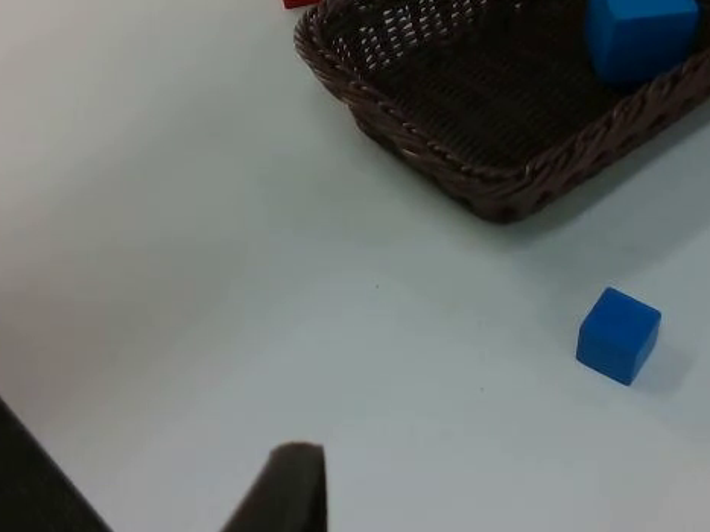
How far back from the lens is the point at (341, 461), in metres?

I'd say 0.432m.

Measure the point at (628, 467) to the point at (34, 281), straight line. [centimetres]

That's roughly 33.0cm.

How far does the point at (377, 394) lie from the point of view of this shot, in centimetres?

Its depth is about 45.3cm.

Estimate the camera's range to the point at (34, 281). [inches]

Approximately 20.6in.

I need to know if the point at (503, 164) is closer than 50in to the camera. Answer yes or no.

yes

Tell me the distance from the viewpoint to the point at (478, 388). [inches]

17.7in from the camera.

